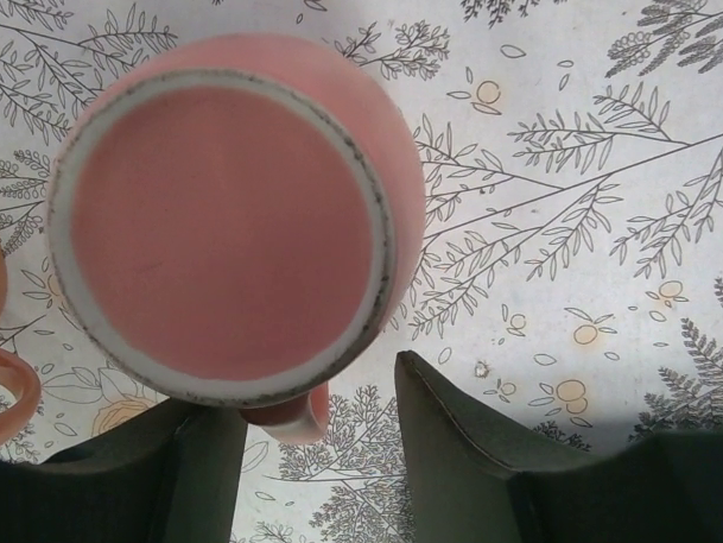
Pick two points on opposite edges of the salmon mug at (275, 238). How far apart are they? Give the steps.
True size ≈ 5.8 cm
Endpoints: (77, 123), (394, 307)
Size in pixels = sqrt((394 - 77)^2 + (307 - 123)^2) = 367 px
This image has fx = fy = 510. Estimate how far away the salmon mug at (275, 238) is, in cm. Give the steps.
Depth = focal length * true size / size in pixels = 510 * 5.8 / 367 = 8.1 cm
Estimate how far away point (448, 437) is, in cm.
8.5
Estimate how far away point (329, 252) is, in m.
0.082
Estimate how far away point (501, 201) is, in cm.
17.9
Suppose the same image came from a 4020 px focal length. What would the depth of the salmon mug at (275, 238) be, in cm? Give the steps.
Depth = focal length * true size / size in pixels = 4020 * 5.8 / 367 = 63.5 cm
